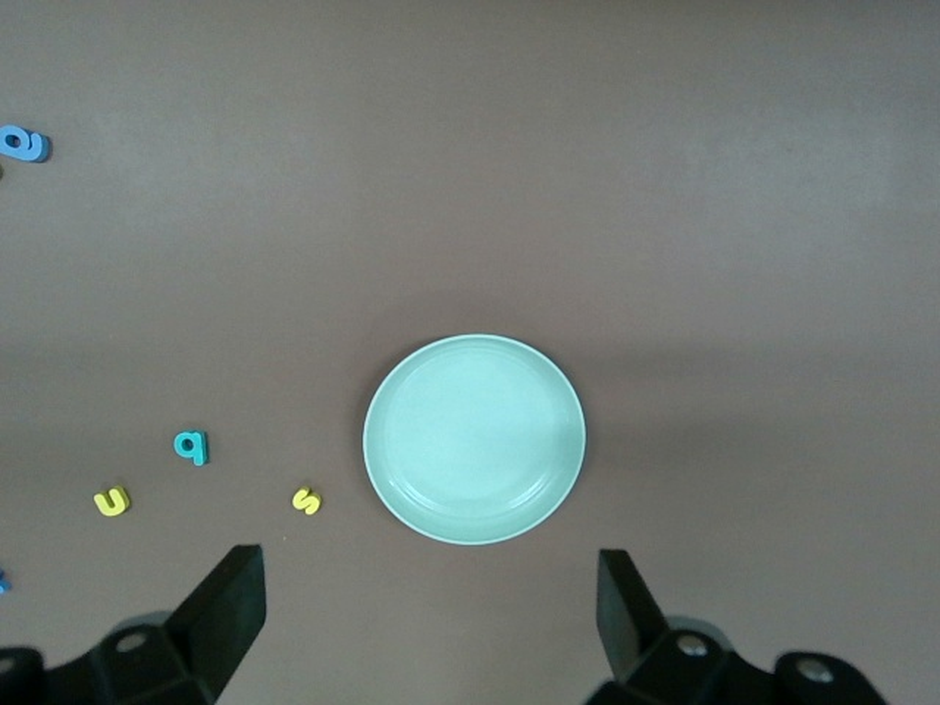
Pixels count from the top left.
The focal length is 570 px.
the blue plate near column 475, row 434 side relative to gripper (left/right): Right
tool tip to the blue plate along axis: 0.361 meters
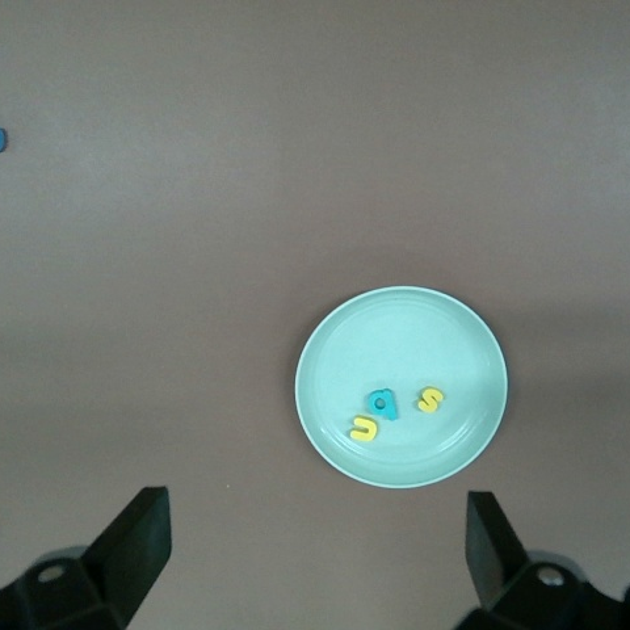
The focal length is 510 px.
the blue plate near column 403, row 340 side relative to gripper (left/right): Right
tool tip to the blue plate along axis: 0.326 meters
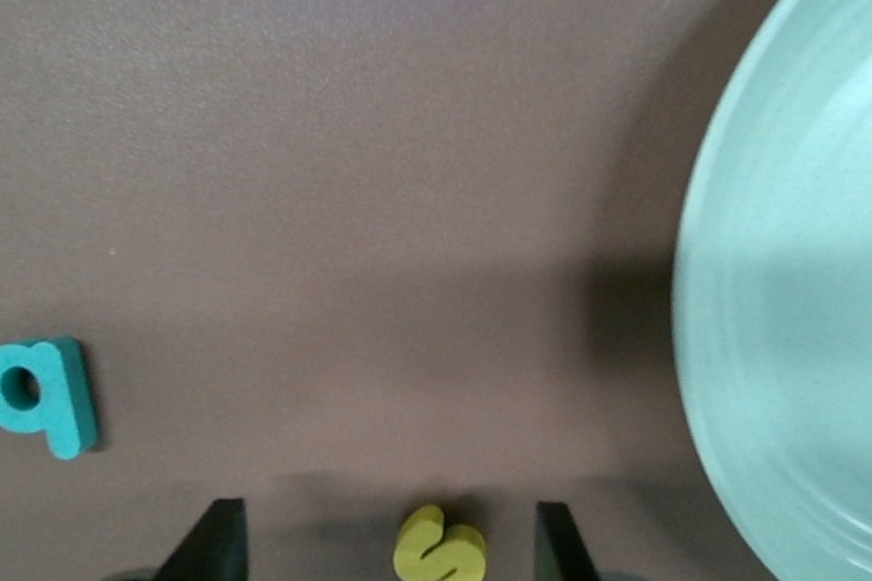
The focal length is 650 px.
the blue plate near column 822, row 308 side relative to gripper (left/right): Right
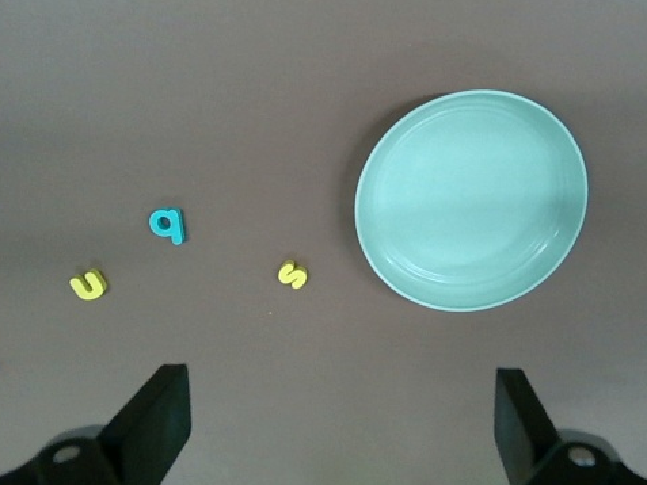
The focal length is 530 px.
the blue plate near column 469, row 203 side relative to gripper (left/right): Right
